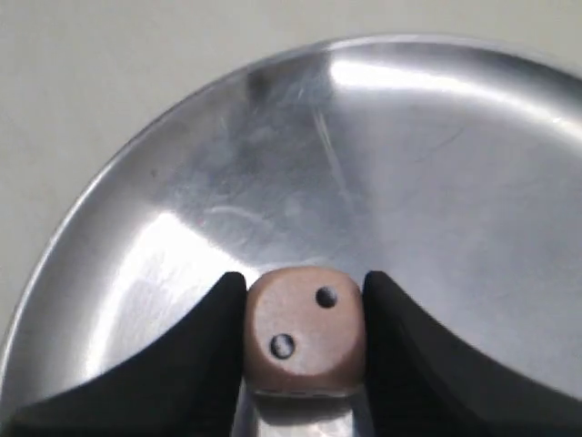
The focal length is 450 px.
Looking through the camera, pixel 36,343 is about 14 centimeters away.
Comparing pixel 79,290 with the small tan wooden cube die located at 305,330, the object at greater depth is pixel 79,290.
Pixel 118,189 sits 17 centimeters from the camera.
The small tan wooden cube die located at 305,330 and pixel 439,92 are 14 centimeters apart.
